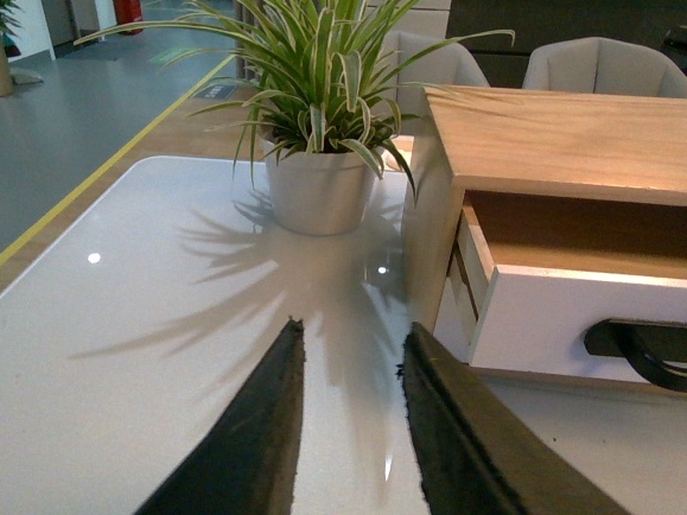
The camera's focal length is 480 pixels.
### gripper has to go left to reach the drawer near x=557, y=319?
No.

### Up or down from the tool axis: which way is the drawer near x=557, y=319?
Down.

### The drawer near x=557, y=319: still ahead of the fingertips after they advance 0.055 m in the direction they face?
Yes.

